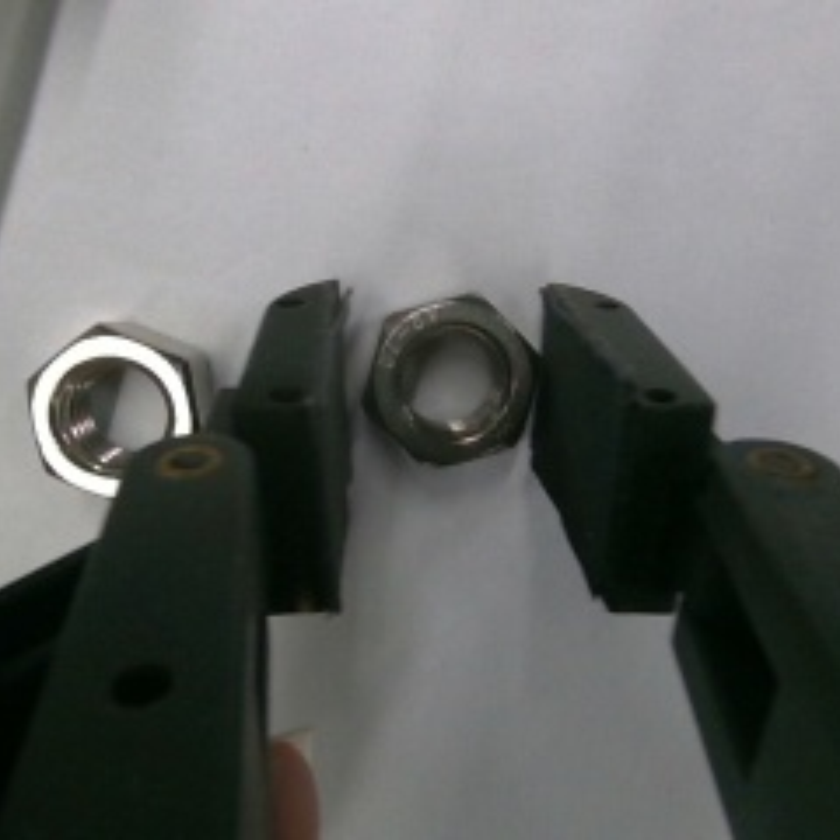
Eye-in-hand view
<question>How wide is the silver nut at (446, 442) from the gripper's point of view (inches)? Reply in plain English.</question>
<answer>From the image, the width of the silver nut at (446, 442) is estimated at 0.8 in.</answer>
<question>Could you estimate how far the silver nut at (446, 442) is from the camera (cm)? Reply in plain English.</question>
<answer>The distance from the camera to the silver nut at (446, 442) is 9.5 cm.</answer>
